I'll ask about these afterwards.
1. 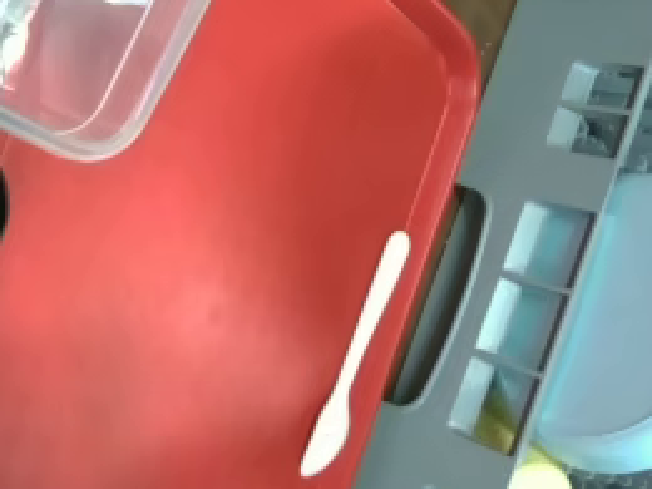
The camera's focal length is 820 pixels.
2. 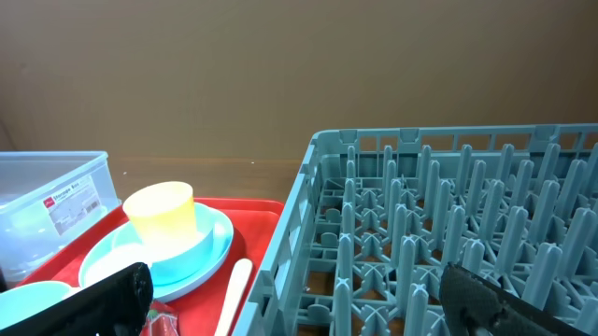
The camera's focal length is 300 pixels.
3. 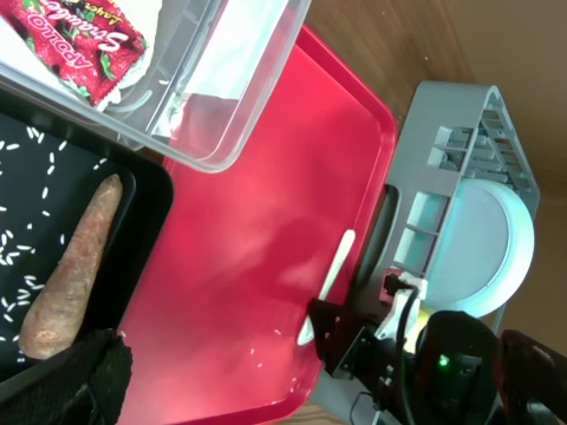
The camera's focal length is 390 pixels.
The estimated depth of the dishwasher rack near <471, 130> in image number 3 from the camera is 18.5 in.
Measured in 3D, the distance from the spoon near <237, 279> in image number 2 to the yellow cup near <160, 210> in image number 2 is 4.6 in.
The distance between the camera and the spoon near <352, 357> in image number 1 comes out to 19.3 in.
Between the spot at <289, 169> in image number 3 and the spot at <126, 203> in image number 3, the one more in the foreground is the spot at <126, 203> in image number 3.
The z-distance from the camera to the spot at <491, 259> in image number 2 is 13.0 in.
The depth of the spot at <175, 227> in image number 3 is 12.7 in.
